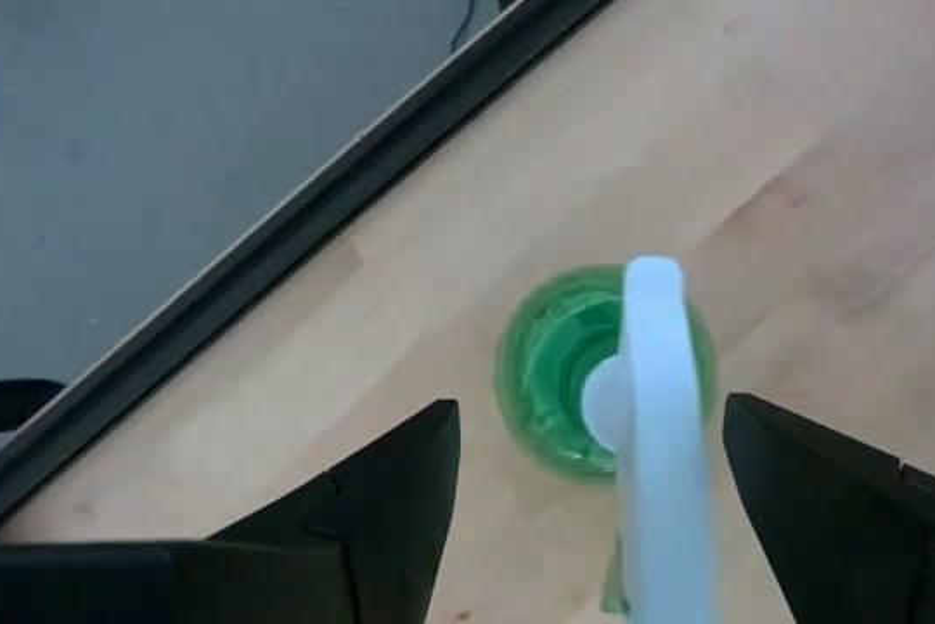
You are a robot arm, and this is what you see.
How far left or right, up or down, and forward or back must the fingertips move to reach the dark frame rail? Give it in mm.

Left: 113 mm; up: 8 mm; forward: 153 mm.

